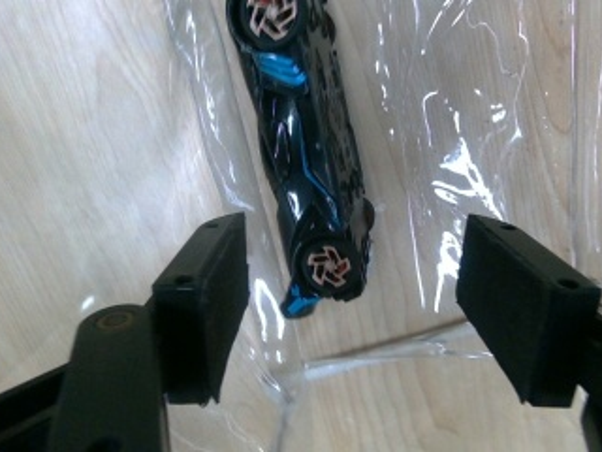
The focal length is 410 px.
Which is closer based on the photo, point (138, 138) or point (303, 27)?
point (303, 27)

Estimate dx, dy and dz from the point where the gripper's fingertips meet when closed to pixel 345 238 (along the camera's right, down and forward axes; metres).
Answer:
(0.005, -0.002, 0.046)

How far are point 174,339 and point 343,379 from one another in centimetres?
20.4

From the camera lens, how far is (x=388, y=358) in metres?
0.256

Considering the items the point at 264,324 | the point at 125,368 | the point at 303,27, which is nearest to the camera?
the point at 125,368

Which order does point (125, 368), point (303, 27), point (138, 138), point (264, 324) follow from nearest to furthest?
point (125, 368) → point (303, 27) → point (138, 138) → point (264, 324)

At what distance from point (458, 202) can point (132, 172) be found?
17.4cm

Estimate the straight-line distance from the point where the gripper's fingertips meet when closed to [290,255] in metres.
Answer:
0.052

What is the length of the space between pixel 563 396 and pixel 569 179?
0.198 m

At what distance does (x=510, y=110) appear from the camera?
0.215 meters

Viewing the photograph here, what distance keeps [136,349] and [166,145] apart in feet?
0.519

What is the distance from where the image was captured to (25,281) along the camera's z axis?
8.50 inches

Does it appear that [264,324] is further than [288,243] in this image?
Yes

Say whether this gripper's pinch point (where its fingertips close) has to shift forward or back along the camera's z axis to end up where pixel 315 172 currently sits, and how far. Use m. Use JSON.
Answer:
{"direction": "forward", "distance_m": 0.040}

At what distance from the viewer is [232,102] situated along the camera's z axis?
200mm

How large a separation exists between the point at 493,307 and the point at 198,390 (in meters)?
0.064

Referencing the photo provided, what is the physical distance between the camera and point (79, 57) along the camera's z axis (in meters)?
0.187

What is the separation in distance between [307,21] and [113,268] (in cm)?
15.8

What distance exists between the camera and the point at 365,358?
254 millimetres

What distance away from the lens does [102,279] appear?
8.66 inches

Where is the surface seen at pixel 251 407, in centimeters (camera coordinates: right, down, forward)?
(-3.1, 11.3, 25.5)

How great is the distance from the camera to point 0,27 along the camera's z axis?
181 mm

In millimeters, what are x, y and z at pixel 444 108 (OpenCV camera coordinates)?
(75, -62, 211)

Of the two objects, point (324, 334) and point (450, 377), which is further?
point (450, 377)

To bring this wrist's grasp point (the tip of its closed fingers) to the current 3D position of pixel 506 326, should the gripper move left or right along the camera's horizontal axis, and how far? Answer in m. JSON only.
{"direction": "right", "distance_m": 0.030}

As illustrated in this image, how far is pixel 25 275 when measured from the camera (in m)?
0.215

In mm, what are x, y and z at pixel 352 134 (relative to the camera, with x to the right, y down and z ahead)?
(26, -45, 201)
